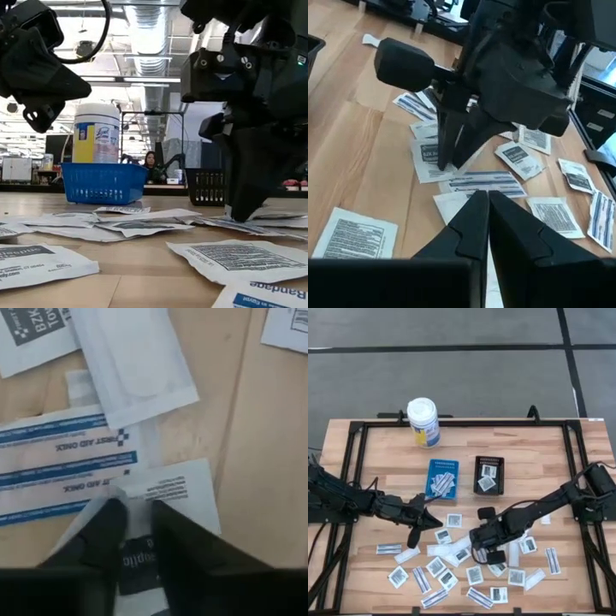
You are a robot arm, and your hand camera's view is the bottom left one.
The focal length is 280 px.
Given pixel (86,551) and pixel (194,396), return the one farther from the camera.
pixel (194,396)
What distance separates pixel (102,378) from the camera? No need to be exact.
around 10 centimetres
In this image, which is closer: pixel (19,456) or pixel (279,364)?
pixel (19,456)
